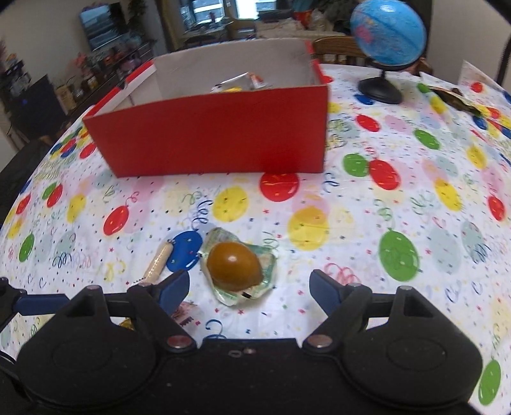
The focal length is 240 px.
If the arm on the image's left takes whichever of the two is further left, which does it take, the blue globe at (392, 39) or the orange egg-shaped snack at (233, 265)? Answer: the orange egg-shaped snack
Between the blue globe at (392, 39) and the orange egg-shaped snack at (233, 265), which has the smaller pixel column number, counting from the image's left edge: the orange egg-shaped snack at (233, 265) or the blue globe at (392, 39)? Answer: the orange egg-shaped snack
